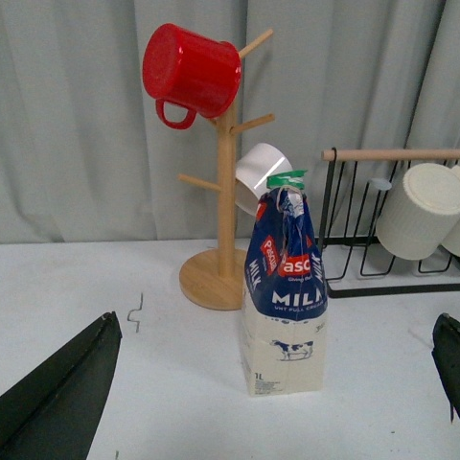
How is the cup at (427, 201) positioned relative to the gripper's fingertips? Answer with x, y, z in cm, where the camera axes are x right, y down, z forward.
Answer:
(20.0, -5.8, 31.1)
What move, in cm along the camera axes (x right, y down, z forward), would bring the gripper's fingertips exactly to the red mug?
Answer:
(-4.7, -16.4, 22.8)
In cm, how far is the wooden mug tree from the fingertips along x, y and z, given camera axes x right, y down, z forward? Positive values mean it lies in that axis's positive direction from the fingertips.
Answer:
(-4.0, 3.0, 42.0)
